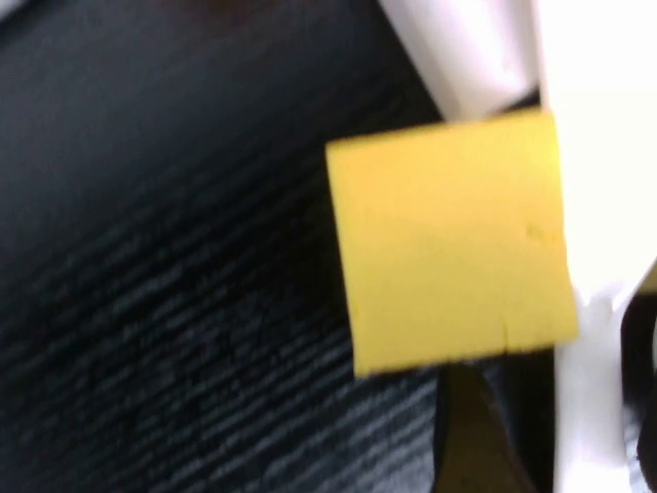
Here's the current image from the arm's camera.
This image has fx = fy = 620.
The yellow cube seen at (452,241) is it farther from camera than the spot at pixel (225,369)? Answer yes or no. no
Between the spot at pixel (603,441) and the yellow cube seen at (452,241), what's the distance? 60 mm
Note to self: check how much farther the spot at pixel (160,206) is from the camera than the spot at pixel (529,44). 23 mm
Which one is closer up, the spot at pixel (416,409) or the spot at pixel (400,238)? the spot at pixel (400,238)
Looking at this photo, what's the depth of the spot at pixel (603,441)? 124 mm
